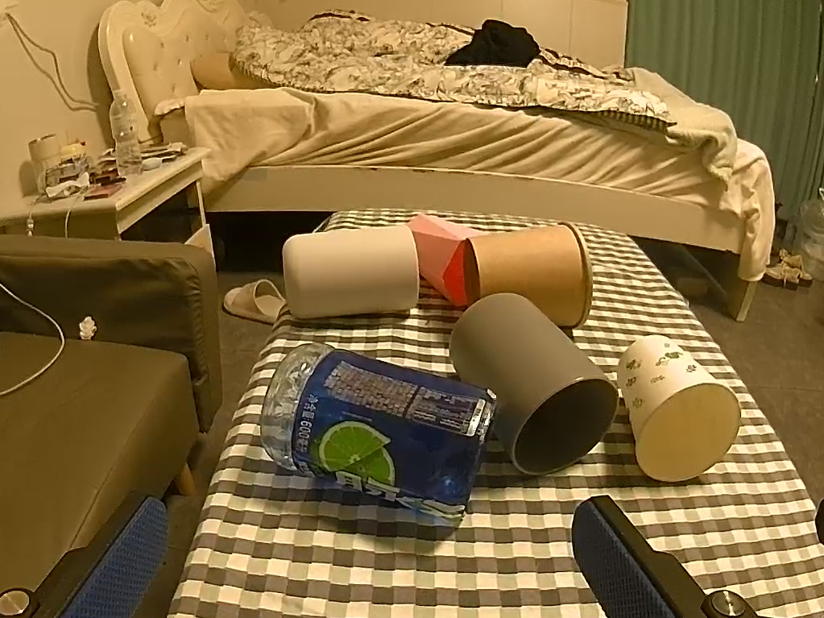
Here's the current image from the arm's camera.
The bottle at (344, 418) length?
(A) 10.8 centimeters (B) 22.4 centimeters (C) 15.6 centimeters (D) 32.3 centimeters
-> A
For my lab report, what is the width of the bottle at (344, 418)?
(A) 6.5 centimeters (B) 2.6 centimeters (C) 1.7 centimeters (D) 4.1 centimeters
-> A
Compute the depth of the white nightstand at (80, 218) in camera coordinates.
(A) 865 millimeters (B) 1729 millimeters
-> A
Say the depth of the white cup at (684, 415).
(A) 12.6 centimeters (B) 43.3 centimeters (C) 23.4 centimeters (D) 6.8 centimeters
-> C
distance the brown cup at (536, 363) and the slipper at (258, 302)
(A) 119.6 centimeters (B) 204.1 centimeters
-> A
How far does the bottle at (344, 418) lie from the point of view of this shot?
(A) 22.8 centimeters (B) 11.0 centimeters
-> A
